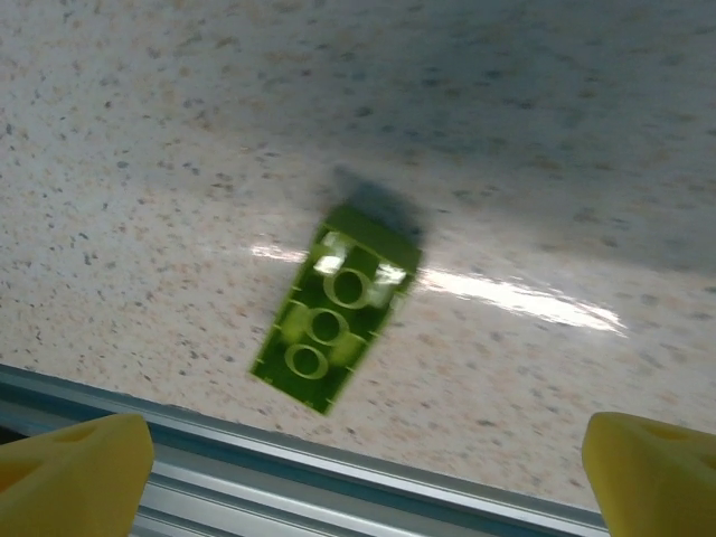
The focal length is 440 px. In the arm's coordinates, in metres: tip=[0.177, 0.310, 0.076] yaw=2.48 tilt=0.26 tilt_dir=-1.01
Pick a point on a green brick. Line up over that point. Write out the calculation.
Green brick: pixel (356, 274)
Spot straight below the gripper: (409, 306)
Gap right in the image ≈ -0.014 m
Gap up in the image ≈ 0.018 m
Image right, in the arm's axes = (cos(yaw), sin(yaw)) = (cos(2.48), sin(2.48)) = (-0.789, 0.614)
Image up, in the arm's axes = (-sin(yaw), cos(yaw)) = (-0.614, -0.789)
Move = gap right × image right + gap up × image up = -0.014 × (-0.789, 0.614) + 0.018 × (-0.614, -0.789) = (0.000, -0.023) m
New position = tip + move = (0.177, 0.310) + (0.000, -0.023) = (0.177, 0.287) m
Distance to move = √(0.000² + (-0.023)²) = 0.023 m
Lined up before moving (within 0.02 m)? 0.023 ≥ 0.02, so no
